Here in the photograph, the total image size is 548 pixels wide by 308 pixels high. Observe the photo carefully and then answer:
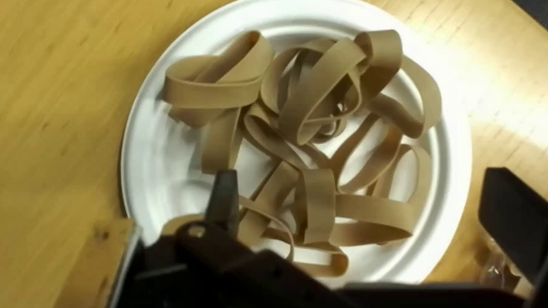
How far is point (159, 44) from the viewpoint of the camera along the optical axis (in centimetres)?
22.0

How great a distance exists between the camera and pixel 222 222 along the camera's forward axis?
12.5 cm

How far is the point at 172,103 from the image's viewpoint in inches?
7.97

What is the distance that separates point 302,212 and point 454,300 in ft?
0.419

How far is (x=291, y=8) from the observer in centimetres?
21.5

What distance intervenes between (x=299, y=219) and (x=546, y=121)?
0.487 feet

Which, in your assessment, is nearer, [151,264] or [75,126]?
[151,264]

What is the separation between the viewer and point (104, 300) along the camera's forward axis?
0.302 feet

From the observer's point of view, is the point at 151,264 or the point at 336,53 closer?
the point at 151,264

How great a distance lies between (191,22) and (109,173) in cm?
8.6

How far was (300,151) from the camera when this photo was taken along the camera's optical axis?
9.08 inches

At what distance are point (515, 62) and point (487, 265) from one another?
4.51 inches

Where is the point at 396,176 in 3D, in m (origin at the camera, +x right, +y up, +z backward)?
(0.064, -0.012, -0.235)

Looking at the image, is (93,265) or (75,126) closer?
(93,265)

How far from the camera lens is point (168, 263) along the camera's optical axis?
0.370 ft

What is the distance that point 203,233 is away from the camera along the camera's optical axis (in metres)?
0.115

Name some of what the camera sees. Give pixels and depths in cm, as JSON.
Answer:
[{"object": "white plate", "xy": [141, 162], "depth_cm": 22.1}]

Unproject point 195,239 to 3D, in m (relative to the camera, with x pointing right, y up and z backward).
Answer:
(-0.020, -0.021, -0.113)
